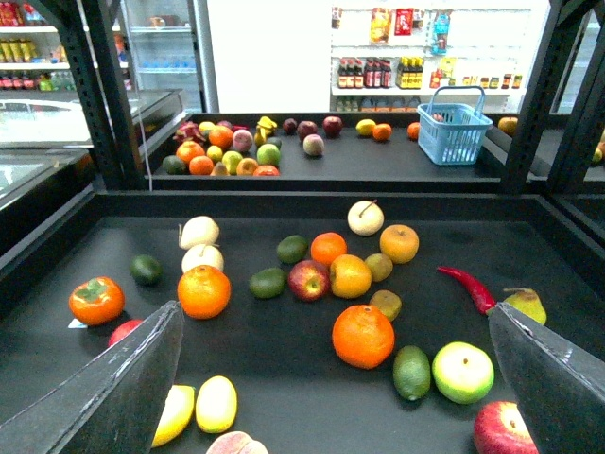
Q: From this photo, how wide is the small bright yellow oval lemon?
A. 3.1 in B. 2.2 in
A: B. 2.2 in
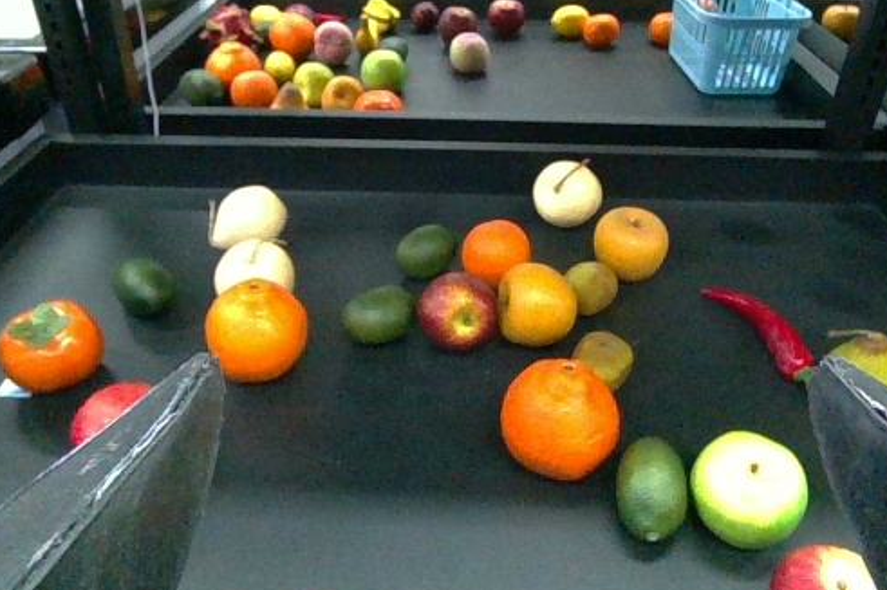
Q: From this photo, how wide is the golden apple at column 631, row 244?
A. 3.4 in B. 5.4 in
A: A. 3.4 in
